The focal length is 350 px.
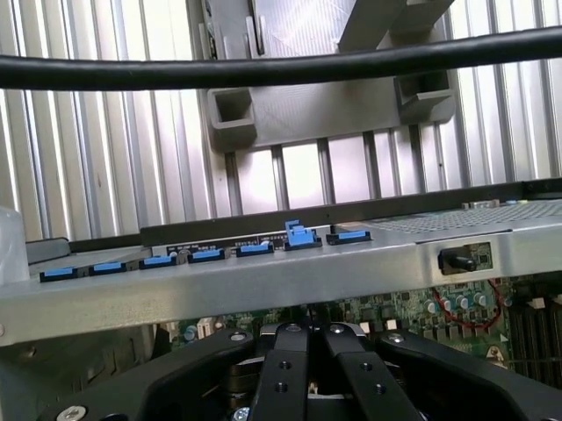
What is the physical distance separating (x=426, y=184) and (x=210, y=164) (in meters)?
0.18

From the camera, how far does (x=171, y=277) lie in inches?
4.68

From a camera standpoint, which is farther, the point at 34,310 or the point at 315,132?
the point at 315,132

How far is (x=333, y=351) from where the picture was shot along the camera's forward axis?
99 millimetres

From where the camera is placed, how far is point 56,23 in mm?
285

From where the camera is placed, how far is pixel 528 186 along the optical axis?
0.27m

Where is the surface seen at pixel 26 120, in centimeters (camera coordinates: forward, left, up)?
(28.5, 21.2, 7.9)

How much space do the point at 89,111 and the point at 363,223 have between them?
0.24 m

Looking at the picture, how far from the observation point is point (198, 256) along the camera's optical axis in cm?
14.1

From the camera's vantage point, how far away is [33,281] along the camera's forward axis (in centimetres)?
14.4

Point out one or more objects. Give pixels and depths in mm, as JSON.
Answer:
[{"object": "fixture", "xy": [325, 113], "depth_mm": 288}]

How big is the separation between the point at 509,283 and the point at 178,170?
0.939ft

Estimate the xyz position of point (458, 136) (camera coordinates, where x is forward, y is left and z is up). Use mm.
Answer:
(296, -154, 67)

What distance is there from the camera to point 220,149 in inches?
11.33

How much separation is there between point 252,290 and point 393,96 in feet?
0.77

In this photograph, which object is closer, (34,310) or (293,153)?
(34,310)

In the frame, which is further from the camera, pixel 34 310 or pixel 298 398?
pixel 34 310

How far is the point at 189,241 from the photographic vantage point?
0.28 metres
